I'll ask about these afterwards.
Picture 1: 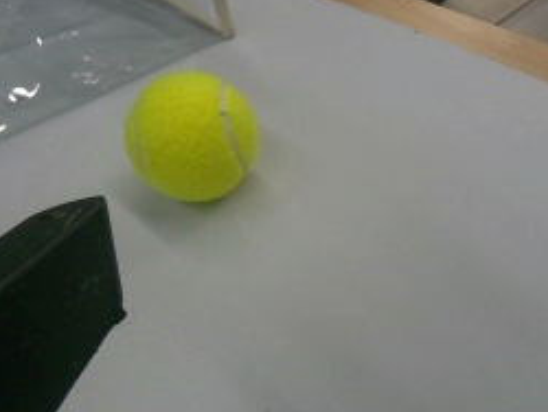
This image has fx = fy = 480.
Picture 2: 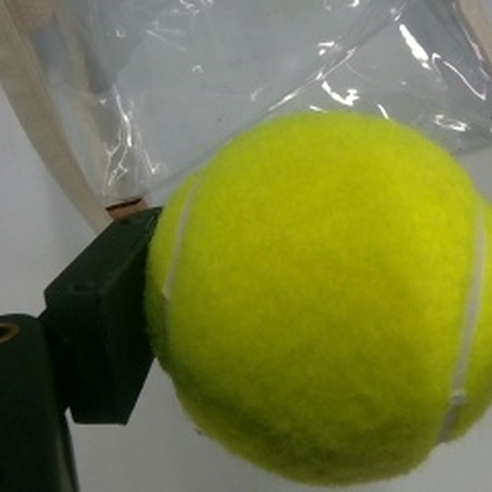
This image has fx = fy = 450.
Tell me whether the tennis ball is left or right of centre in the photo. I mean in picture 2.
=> Right.
